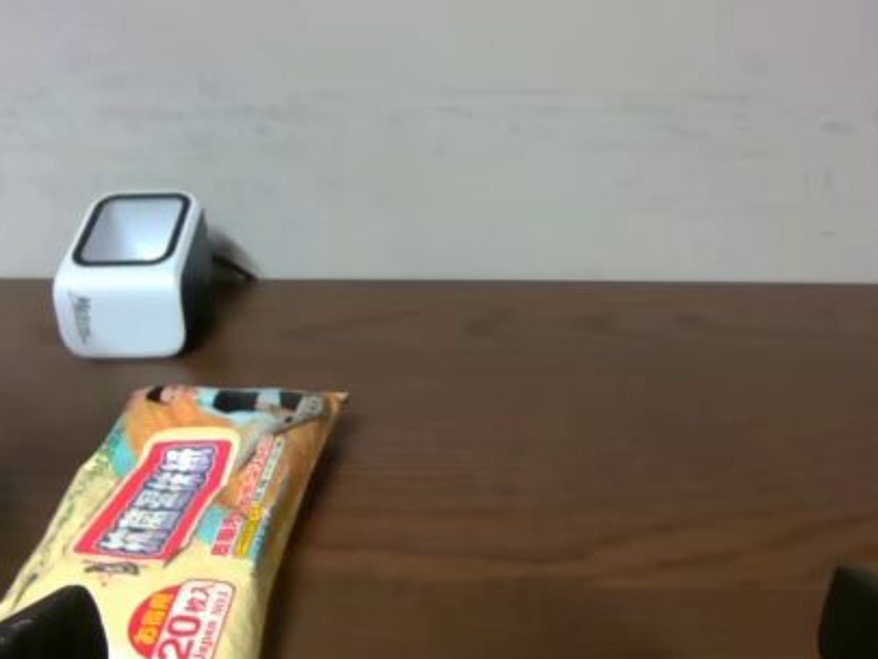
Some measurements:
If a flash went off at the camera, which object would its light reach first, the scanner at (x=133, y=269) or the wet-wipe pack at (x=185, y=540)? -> The wet-wipe pack.
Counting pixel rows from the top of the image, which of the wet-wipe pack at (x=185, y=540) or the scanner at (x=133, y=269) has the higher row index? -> The wet-wipe pack.
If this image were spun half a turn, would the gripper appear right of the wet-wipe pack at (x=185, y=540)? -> No.
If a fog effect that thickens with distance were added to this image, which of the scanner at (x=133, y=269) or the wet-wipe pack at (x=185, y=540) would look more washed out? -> The scanner.
